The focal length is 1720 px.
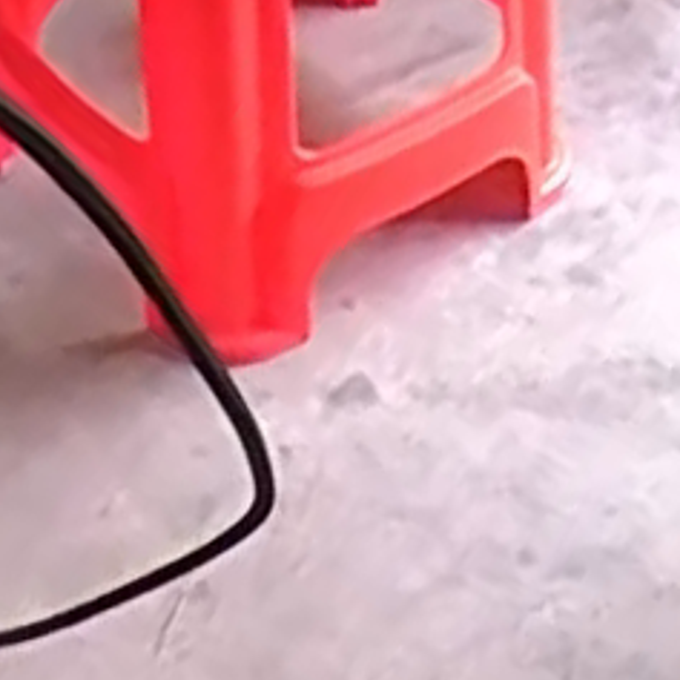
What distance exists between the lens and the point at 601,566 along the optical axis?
48.54 inches

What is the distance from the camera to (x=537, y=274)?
141.7 centimetres

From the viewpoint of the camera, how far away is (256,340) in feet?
4.437

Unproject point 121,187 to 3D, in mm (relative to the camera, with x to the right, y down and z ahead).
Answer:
(-169, -119, 1347)

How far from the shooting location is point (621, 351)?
1.352 metres

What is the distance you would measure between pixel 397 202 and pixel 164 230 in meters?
0.186

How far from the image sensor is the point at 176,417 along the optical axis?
50.67 inches

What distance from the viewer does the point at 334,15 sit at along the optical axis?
174.8cm

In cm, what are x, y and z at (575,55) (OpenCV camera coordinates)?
(24.0, -29.0, 174.1)

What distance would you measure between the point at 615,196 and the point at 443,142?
0.225 metres

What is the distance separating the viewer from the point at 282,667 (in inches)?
45.89

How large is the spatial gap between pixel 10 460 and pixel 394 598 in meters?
0.321

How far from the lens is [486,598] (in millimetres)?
1211

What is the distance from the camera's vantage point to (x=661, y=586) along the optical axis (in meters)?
1.218

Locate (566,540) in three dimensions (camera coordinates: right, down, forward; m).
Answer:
(0.164, 0.145, 1.242)
